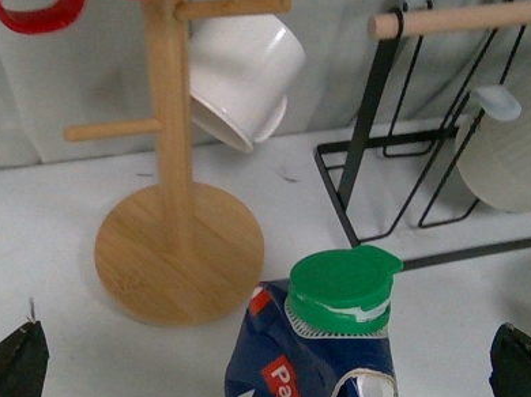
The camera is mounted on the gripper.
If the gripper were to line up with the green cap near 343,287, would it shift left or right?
Right.
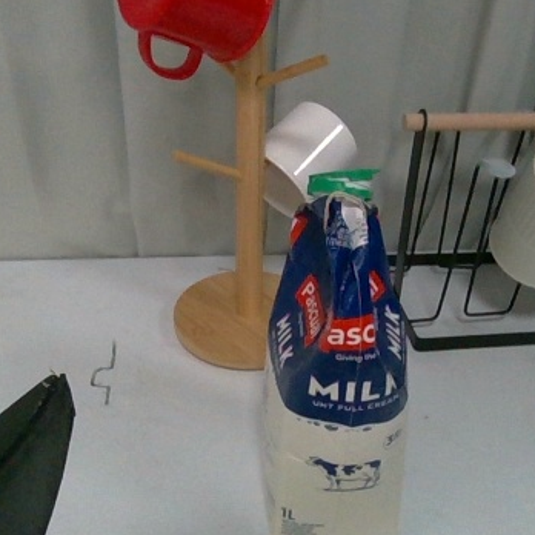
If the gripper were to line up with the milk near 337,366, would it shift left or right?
Right.
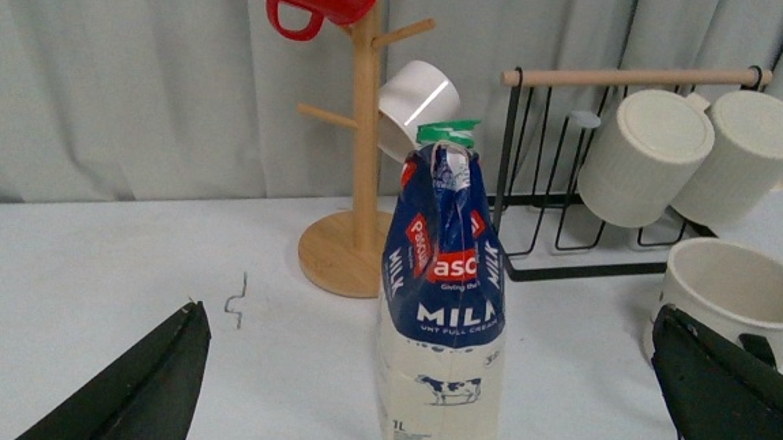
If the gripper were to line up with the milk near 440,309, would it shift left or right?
Right.
